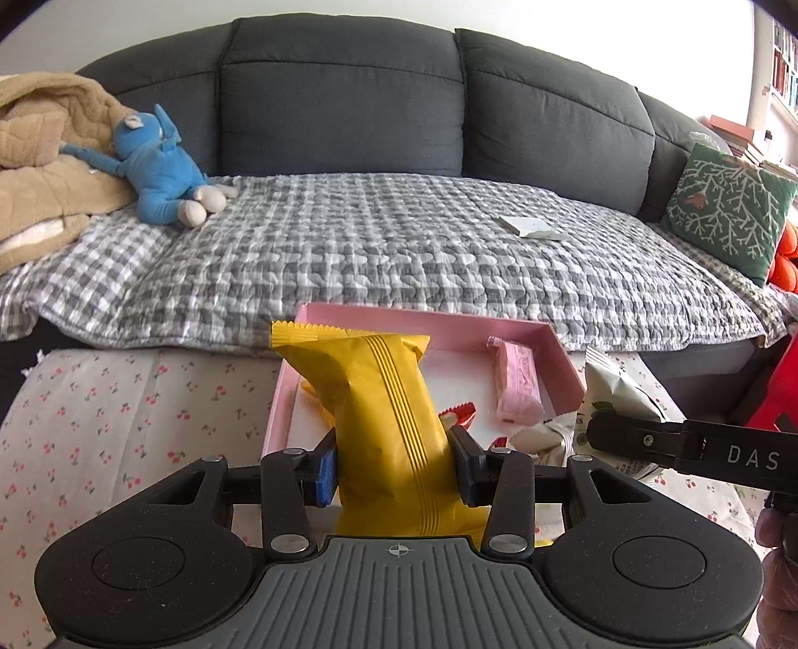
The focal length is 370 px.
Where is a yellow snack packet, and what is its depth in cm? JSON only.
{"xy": [384, 415], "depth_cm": 12.3}
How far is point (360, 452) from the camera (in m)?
0.119
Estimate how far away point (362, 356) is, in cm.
13.5
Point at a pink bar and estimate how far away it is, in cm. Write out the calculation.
Pixel: (516, 385)
Edge pixels: (494, 384), (537, 378)
Apparent size = √((537 − 494)² + (384 − 378)²) = 43 px
Actual size ≈ 4.0 cm
Distance = focal length × actual size ÷ apparent size = 370 × 4.0 ÷ 43 = 34.4 cm
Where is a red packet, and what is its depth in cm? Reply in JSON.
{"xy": [459, 415], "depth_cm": 27.5}
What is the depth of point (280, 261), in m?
0.395
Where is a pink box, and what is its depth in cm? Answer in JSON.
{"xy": [424, 322], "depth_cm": 36.1}
